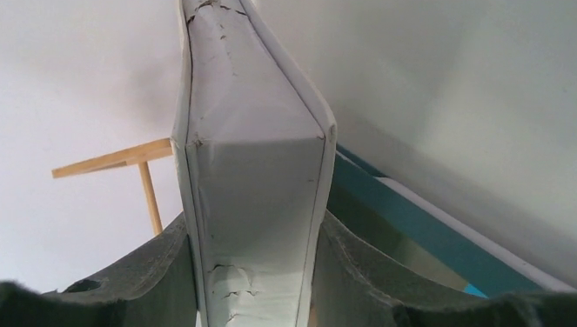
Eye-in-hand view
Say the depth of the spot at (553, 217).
16.9 cm
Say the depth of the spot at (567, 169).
16.0 cm
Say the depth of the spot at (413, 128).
22.8 cm
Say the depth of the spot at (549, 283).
16.1 cm
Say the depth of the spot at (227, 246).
11.7 cm
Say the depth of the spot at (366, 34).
24.7 cm
